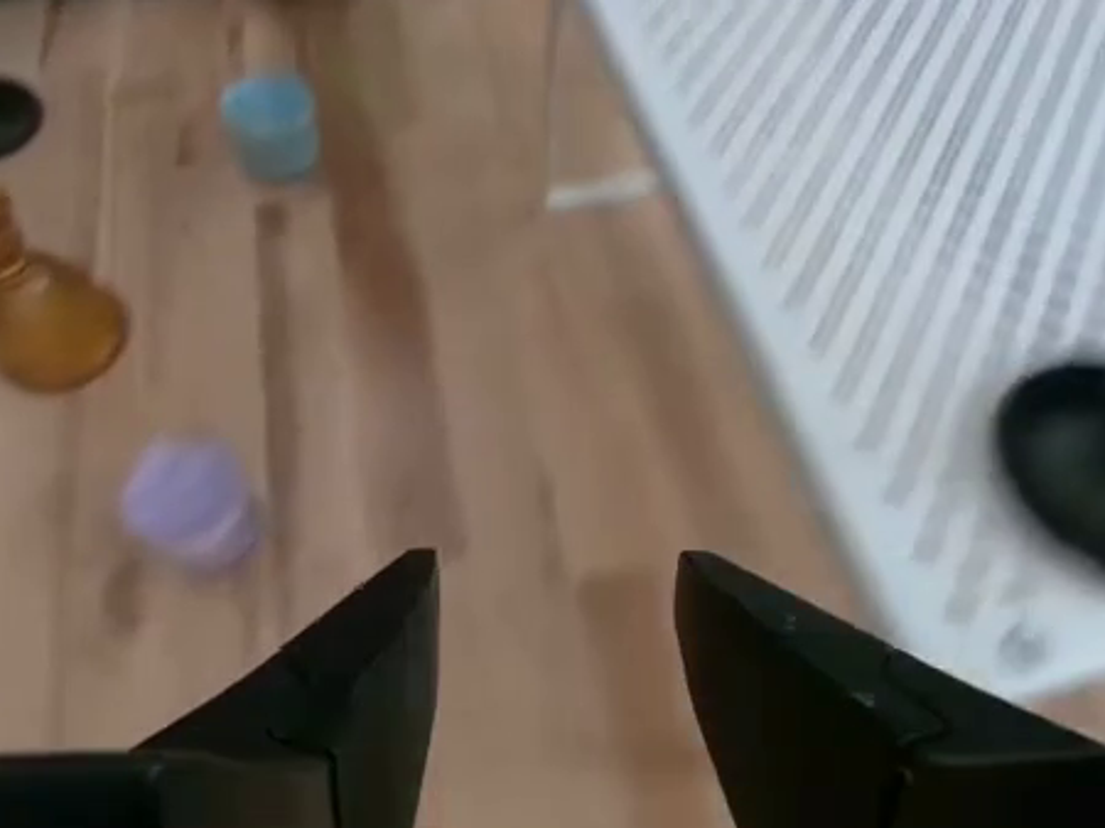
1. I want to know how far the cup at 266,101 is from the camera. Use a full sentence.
The distance between the lens and the cup at 266,101 is 44.2 cm.
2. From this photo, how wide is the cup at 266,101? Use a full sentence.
From the image, the width of the cup at 266,101 is estimated at 4.9 cm.
